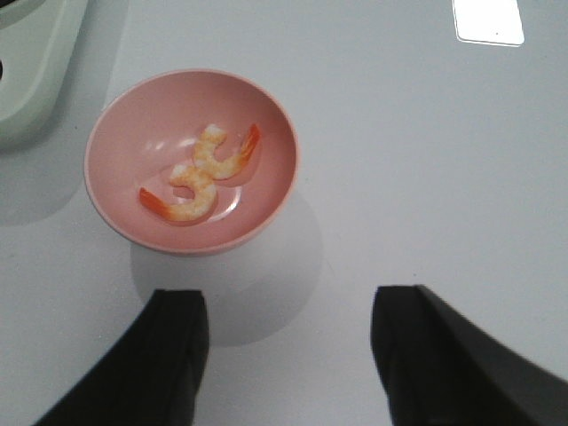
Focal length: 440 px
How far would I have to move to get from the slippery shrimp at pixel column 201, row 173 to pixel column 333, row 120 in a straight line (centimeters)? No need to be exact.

12 centimeters.

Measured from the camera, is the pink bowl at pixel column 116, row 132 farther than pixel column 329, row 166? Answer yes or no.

No.

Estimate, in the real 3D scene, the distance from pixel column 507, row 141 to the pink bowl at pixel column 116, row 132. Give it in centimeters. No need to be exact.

31 centimeters.

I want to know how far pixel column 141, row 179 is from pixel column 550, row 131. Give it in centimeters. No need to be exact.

34 centimeters.

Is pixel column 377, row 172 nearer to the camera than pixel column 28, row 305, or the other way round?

Pixel column 28, row 305.

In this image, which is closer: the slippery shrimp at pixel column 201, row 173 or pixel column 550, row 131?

The slippery shrimp at pixel column 201, row 173.

